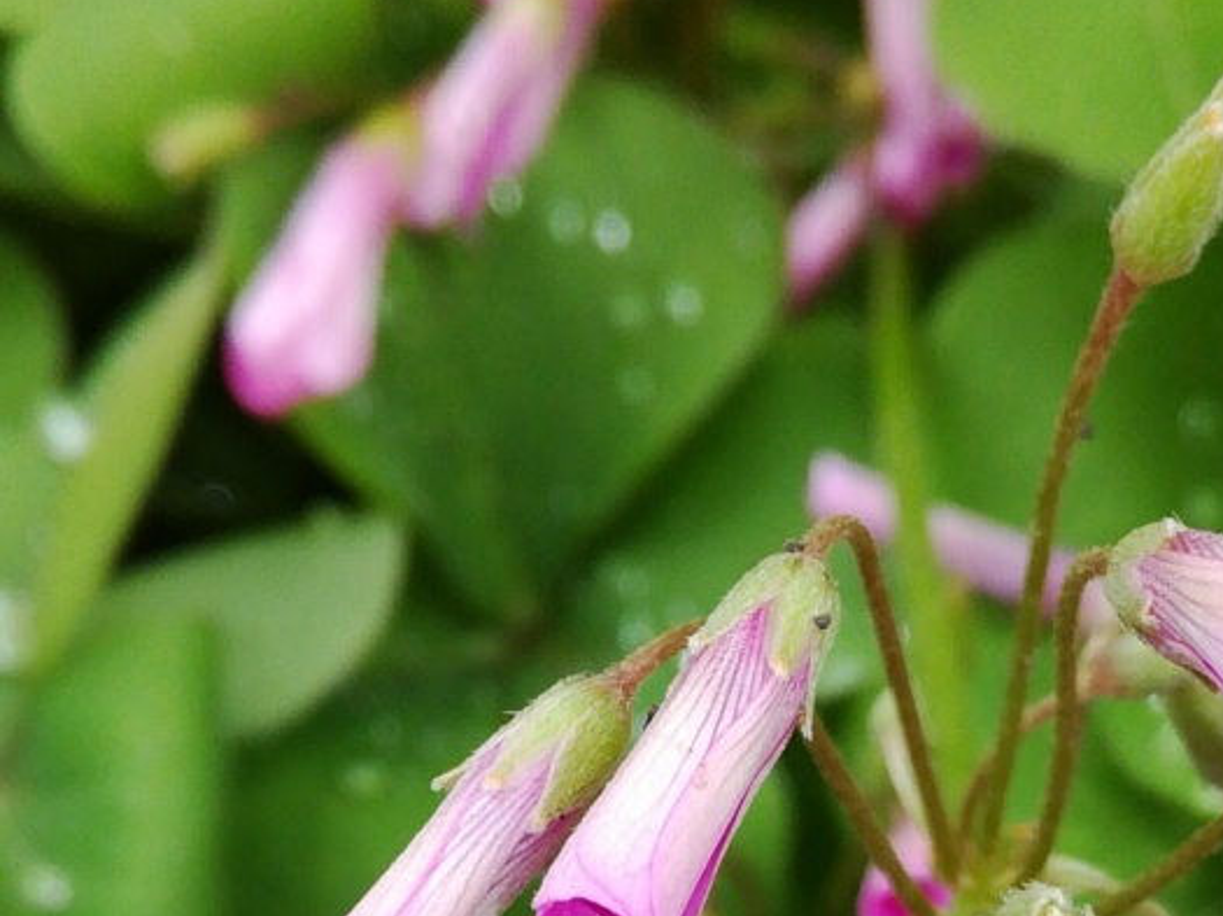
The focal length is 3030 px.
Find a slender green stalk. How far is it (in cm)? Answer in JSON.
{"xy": [1042, 537], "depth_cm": 9.4}
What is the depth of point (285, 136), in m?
0.14
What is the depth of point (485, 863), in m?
0.09
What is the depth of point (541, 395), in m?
0.15
